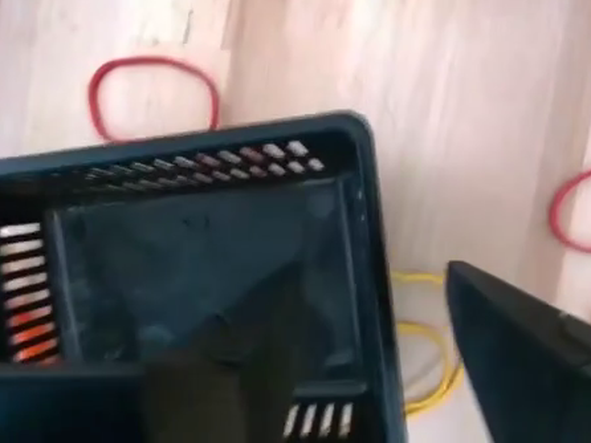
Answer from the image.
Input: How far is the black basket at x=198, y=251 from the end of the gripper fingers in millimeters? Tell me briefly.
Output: Distance is 92mm.
